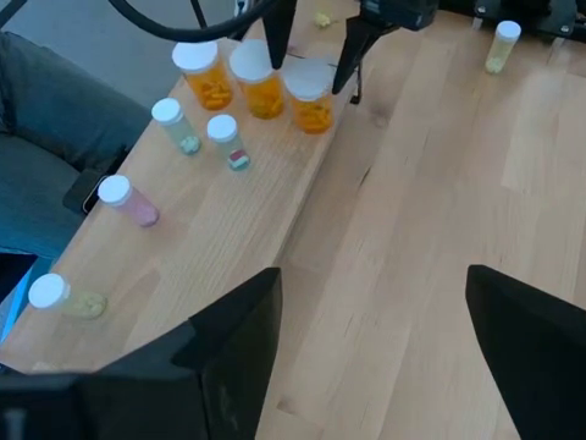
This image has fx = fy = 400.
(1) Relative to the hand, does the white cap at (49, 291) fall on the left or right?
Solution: Hmm, left.
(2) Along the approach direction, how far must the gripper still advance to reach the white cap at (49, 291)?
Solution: 16.3 centimetres ahead.
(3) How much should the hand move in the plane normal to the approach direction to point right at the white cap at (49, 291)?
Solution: You'd move 23.7 centimetres to the left and 10.3 centimetres down.
